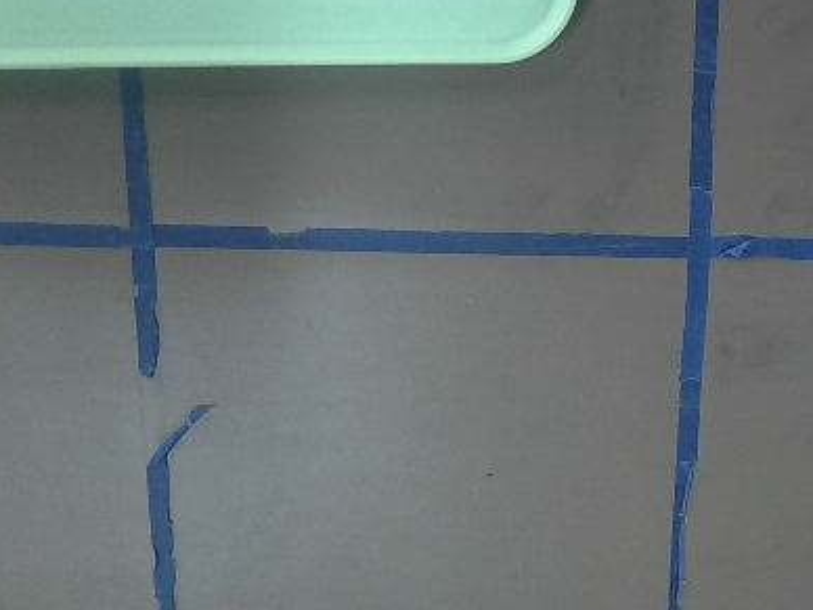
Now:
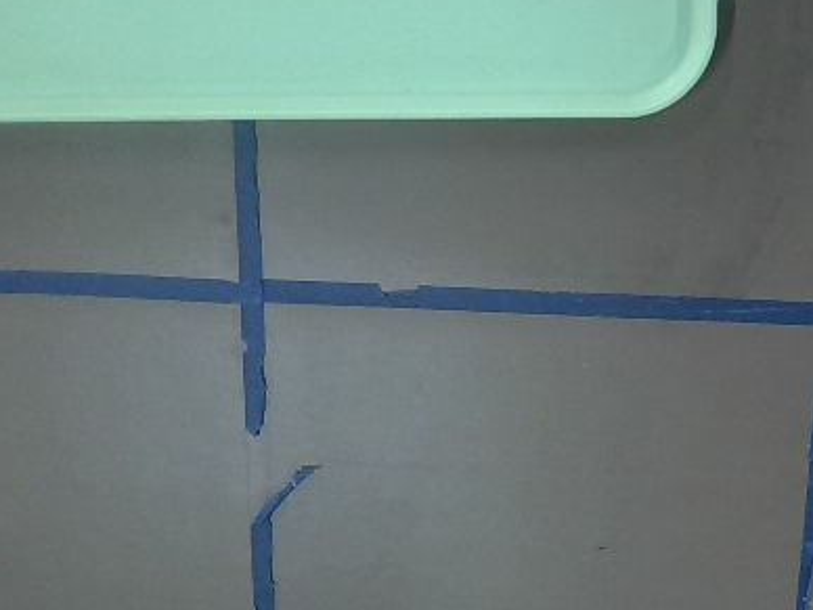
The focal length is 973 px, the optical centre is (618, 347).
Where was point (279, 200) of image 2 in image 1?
[167, 146]
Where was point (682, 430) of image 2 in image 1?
[561, 360]
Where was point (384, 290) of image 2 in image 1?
[273, 233]
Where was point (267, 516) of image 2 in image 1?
[163, 457]
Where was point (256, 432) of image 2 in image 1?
[150, 375]
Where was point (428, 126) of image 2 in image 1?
[311, 74]
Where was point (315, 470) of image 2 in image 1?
[209, 410]
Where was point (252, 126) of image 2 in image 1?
[138, 75]
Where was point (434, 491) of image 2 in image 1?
[328, 426]
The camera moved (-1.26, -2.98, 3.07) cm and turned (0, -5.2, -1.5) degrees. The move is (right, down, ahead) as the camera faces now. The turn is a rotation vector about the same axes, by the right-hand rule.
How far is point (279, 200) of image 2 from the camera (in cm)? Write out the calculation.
Same point in image 1: (167, 146)
Lens distortion: small
Corrected for the turn = (167, 146) rotated by (0, 5.2, 1.5) degrees = (275, 143)
Shift in y = 143 - 200 = -57 px
Pixels from centre = 143 - 347 = -204 px
Depth = (focal length · move down - pixels from centre · move ahead) / shift = (973 · (-2.98) - (-204) · 3.07) / (-57) = (-2899.54 - (-626.28)) / (-57) = -2273.26 / (-57) = 39.9 cm
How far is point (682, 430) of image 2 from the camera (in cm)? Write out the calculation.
Same point in image 1: (561, 360)
Lens distortion: small
Corrected for the turn = (561, 360) rotated by (0, 5.2, 1.5) degrees = (649, 360)
Shift in y = 360 - 430 = -70 px
Pixels from centre = 360 - 347 = 13 px
Depth = (focal length · move down - pixels from centre · move ahead) / shift = (973 · (-2.98) - 13 · 3.07) / (-70) = (-2899.54 - 39.91) / (-70) = -2939.45 / (-70) = 42.0 cm
